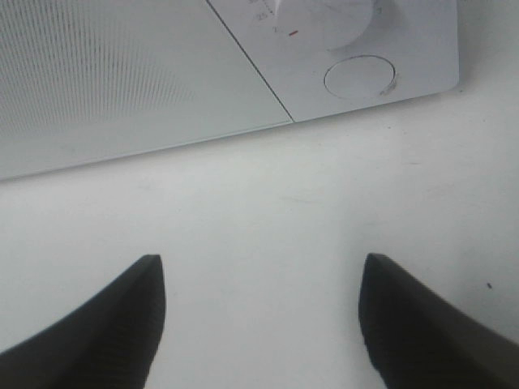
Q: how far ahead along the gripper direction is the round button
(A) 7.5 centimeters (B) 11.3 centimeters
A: B
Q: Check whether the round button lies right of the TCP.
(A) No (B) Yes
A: B
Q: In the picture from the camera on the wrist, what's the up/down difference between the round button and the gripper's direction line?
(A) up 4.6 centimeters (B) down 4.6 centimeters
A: A
